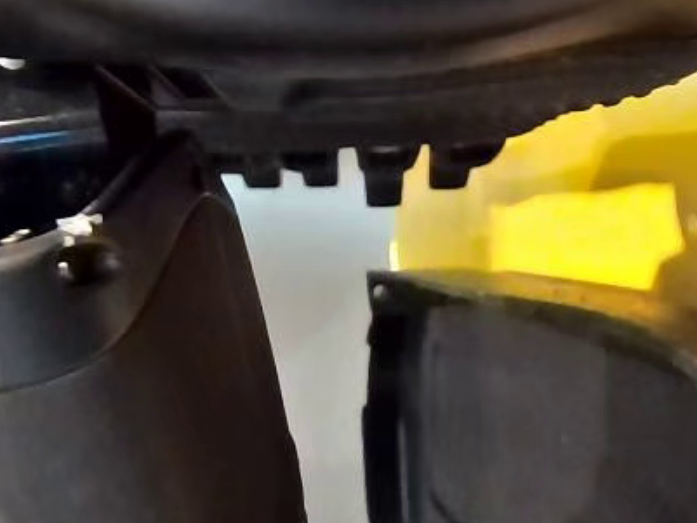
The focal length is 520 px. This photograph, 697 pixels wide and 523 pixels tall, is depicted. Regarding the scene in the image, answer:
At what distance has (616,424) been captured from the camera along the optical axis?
0.328ft

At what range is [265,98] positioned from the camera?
0.221 feet

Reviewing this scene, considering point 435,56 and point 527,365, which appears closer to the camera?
point 435,56

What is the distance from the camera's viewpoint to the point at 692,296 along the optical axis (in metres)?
0.112

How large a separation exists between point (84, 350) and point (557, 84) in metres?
0.065

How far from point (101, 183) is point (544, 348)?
9.2cm

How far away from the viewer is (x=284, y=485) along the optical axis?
0.085 m

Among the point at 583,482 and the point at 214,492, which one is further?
the point at 583,482

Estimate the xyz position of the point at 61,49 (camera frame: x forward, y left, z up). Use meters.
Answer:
(0.052, 0.031, 0.023)

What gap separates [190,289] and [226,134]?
29 mm

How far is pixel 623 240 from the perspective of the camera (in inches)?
5.08

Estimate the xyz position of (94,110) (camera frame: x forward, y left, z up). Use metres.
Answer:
(0.057, 0.029, 0.017)

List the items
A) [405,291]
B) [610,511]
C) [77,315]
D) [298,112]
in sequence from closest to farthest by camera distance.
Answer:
[77,315] < [298,112] < [610,511] < [405,291]

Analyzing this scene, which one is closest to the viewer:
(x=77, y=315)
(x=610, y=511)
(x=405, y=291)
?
(x=77, y=315)

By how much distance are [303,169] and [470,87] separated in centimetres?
4.4

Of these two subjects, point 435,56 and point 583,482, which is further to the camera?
point 583,482

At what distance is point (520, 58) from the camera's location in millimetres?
62

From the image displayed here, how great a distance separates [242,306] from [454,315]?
0.272ft

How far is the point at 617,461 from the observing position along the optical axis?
0.331 feet

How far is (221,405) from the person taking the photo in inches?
2.68

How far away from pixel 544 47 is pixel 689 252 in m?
0.074

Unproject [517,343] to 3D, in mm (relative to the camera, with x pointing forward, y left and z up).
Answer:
(122, -37, -18)

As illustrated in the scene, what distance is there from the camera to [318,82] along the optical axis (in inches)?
2.52
